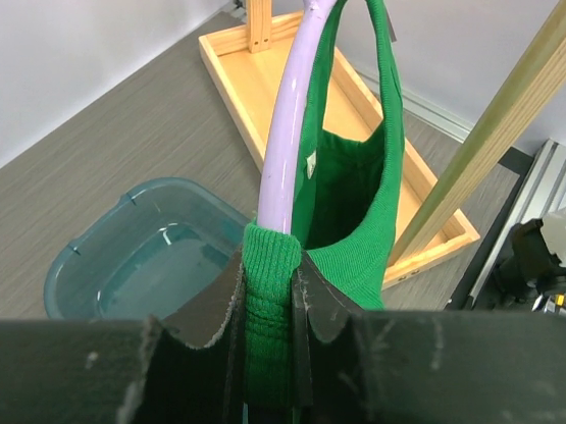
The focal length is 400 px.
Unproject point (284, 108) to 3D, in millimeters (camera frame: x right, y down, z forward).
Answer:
(0, -34, 129)

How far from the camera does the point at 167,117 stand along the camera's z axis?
73.2 centimetres

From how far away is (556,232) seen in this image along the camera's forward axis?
0.454 metres

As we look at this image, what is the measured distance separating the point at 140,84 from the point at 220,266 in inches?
16.45

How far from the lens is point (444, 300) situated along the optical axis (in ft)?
1.915

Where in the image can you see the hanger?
(296,110)

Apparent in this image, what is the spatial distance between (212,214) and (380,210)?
419 mm

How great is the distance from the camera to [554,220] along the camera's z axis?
18.03 inches

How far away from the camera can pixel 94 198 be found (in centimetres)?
64.2

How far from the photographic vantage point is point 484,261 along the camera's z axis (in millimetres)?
617

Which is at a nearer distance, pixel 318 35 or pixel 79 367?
pixel 79 367

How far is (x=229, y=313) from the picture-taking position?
0.088 metres

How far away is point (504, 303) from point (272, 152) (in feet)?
1.856

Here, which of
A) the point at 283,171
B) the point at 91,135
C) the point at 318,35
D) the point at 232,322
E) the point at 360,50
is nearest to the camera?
the point at 232,322

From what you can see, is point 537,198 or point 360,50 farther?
point 360,50

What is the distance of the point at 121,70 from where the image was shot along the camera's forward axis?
776 millimetres

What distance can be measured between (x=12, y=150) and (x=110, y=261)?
302mm

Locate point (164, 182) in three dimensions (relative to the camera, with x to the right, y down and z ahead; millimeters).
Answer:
(-167, -41, 564)
